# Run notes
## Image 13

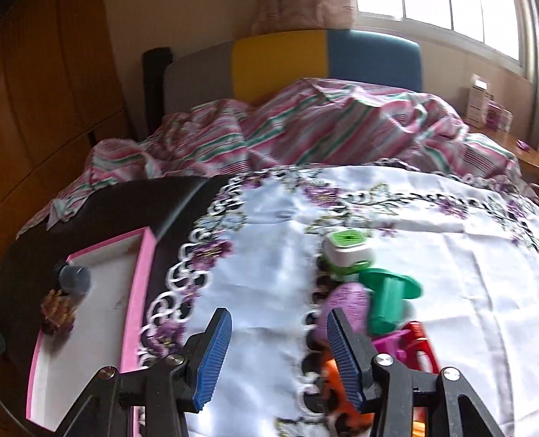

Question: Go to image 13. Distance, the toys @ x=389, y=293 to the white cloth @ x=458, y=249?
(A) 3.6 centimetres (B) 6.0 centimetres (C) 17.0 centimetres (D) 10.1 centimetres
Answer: (C) 17.0 centimetres

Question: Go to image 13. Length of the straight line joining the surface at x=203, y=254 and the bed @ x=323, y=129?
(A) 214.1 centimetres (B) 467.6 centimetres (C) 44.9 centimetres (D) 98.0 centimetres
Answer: (C) 44.9 centimetres

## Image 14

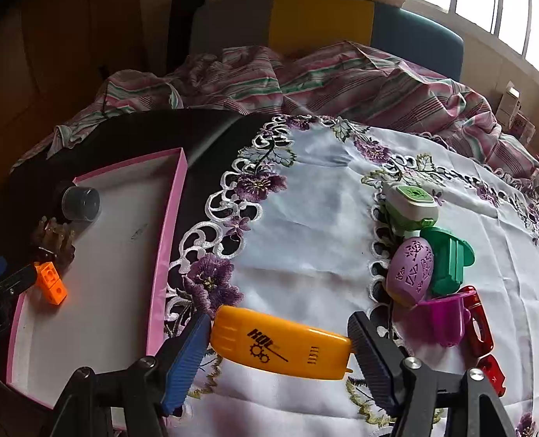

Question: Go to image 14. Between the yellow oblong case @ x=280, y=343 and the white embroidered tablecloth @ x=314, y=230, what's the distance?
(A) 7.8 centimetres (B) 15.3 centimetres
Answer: (B) 15.3 centimetres

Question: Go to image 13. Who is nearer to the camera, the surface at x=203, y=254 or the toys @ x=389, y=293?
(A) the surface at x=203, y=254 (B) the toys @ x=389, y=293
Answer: (B) the toys @ x=389, y=293

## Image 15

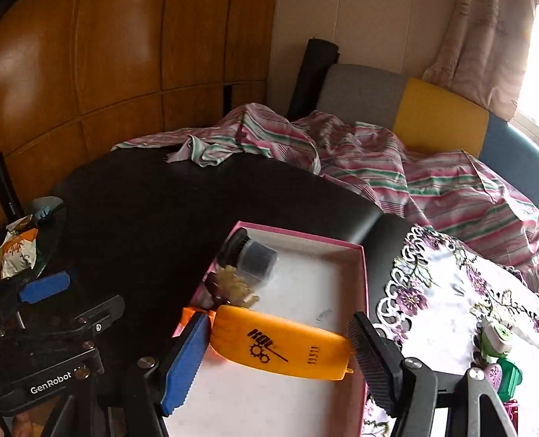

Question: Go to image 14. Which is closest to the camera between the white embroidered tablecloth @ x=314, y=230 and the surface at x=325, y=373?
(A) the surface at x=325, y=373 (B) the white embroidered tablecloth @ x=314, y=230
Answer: (A) the surface at x=325, y=373

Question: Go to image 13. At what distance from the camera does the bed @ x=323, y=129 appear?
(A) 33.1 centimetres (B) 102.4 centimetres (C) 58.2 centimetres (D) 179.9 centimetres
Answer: (C) 58.2 centimetres

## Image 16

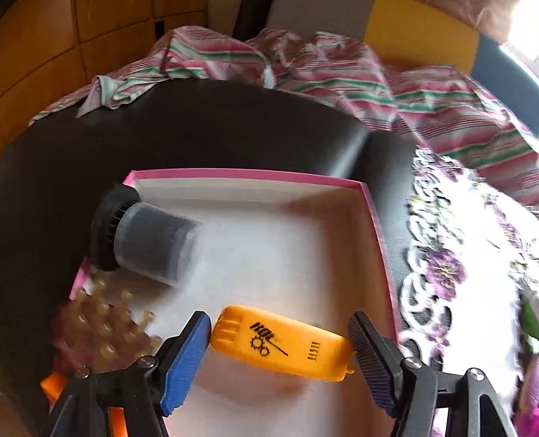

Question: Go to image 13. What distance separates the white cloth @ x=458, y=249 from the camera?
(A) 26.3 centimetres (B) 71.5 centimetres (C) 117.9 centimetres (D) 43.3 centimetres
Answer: (A) 26.3 centimetres

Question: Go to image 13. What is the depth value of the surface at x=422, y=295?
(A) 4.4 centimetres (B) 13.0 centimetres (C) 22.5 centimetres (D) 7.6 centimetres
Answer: (C) 22.5 centimetres

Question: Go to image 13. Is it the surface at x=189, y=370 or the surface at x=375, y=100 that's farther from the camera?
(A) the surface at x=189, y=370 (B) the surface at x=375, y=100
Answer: (B) the surface at x=375, y=100

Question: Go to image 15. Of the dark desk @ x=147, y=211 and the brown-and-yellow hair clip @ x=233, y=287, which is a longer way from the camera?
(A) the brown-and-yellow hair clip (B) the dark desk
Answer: (B) the dark desk

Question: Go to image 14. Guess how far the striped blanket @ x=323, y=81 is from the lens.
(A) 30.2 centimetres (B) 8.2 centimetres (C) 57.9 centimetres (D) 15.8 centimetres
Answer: (C) 57.9 centimetres

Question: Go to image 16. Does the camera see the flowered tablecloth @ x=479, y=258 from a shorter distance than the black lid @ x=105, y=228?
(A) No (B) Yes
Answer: (A) No

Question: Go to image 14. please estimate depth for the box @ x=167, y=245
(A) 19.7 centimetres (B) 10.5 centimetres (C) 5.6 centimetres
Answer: (A) 19.7 centimetres

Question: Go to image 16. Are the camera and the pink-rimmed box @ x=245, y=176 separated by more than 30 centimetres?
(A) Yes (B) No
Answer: (B) No

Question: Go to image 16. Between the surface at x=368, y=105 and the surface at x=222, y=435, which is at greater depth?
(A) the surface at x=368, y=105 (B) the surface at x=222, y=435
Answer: (A) the surface at x=368, y=105

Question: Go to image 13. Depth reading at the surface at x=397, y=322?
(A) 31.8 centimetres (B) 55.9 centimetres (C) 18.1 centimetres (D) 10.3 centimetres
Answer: (C) 18.1 centimetres

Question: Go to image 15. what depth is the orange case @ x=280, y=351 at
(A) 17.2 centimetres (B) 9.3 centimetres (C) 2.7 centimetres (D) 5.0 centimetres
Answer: (B) 9.3 centimetres

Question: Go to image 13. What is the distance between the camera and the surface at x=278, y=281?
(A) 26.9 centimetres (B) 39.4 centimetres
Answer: (A) 26.9 centimetres

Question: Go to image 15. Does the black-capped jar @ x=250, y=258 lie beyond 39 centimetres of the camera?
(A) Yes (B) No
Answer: (B) No

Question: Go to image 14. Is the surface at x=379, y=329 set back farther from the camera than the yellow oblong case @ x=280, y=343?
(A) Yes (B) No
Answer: (A) Yes

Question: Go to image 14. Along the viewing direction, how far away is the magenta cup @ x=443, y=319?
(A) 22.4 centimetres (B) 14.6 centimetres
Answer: (B) 14.6 centimetres

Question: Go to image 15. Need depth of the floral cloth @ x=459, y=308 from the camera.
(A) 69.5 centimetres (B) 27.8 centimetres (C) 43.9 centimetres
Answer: (B) 27.8 centimetres

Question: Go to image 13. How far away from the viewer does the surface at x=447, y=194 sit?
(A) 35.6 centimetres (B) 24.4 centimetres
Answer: (A) 35.6 centimetres

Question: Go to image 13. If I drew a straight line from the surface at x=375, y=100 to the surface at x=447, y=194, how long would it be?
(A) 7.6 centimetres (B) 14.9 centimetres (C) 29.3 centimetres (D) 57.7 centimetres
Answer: (C) 29.3 centimetres

